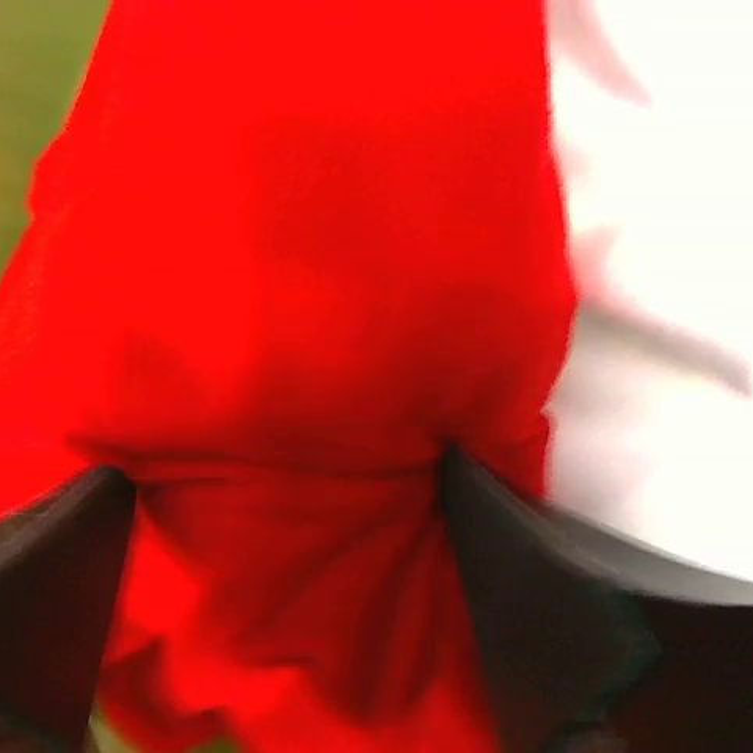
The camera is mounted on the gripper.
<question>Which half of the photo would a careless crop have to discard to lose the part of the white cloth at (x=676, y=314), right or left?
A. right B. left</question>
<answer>A</answer>
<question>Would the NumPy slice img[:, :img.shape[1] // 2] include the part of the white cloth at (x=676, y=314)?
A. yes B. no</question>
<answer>B</answer>
